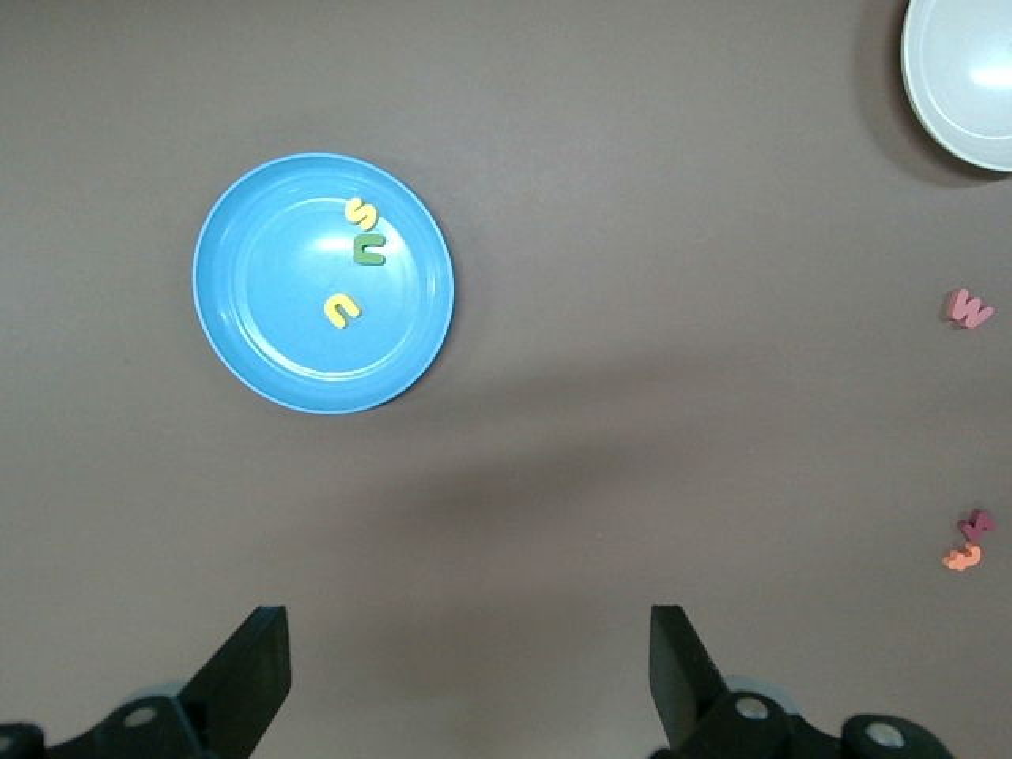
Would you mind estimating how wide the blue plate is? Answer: 7.8 inches
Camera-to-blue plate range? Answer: 19.0 inches
